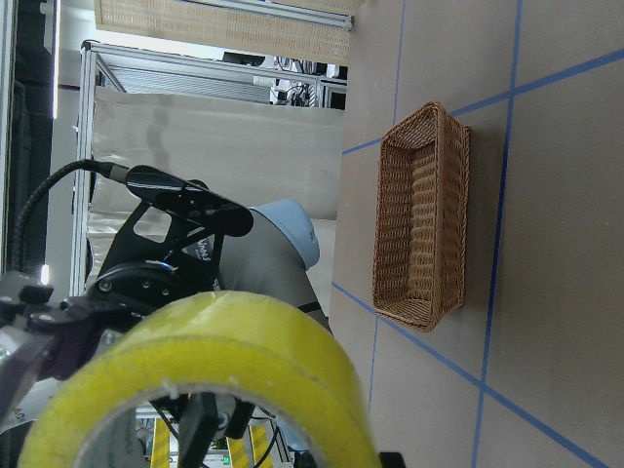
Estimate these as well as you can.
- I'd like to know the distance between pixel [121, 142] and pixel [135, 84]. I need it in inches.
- ~17.1 in
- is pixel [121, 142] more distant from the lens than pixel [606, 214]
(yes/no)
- yes
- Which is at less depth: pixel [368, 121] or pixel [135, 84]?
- Pixel [368, 121] is closer.
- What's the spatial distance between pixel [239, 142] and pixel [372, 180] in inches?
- Looks like 37.7 in.
